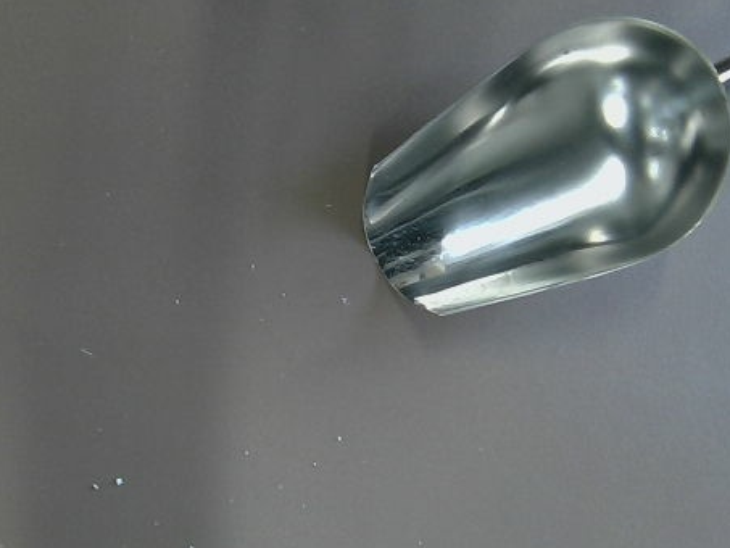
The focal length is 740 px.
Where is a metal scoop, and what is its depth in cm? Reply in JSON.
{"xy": [550, 161], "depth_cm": 30.9}
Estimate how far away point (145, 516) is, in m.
0.343
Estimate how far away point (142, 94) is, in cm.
32.9
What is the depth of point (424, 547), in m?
0.345
